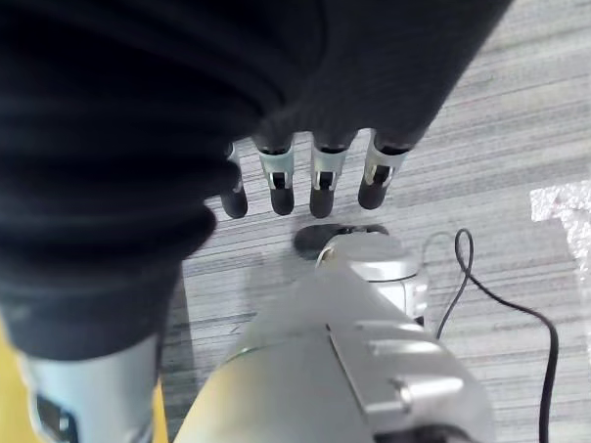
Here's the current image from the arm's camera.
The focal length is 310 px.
Which is nearer to us in this shot, the point at x=145, y=392 or the point at x=492, y=47? Format: JSON

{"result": "point at x=145, y=392"}

distance from camera to the point at x=484, y=225? Answer in millimetres. Format: JSON

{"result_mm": 626}

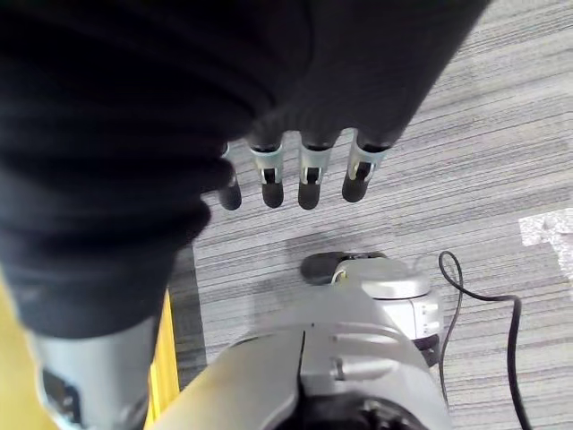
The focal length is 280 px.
Which is nearer to us in this shot, the point at x=49, y=124 or the point at x=403, y=147? Format: JSON

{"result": "point at x=49, y=124"}

distance from camera to the point at x=255, y=202? Answer in millimetres. Format: JSON

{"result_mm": 643}

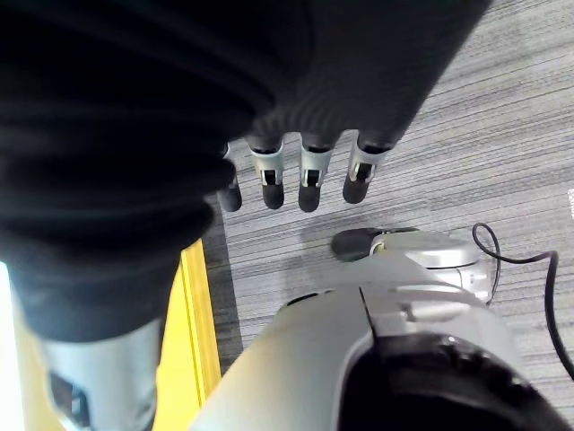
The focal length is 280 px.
Which is nearer to us in this shot, the point at x=291, y=76 or the point at x=517, y=141? Format: JSON

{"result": "point at x=291, y=76"}

distance from camera to the point at x=361, y=67? Answer in millimetres. Format: JSON

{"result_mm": 68}

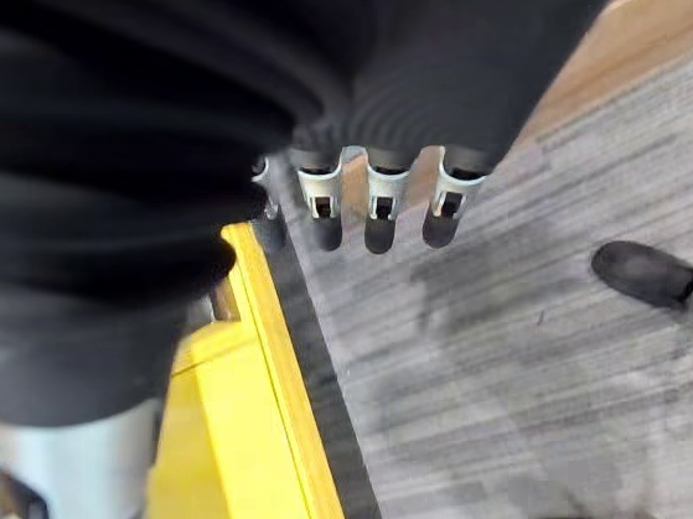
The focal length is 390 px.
Which is nearer to us in this shot, the point at x=321, y=291 or the point at x=450, y=41? Format: JSON

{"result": "point at x=450, y=41"}

distance from camera to the point at x=14, y=432? Answer in millimetres. Format: JSON

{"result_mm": 46}

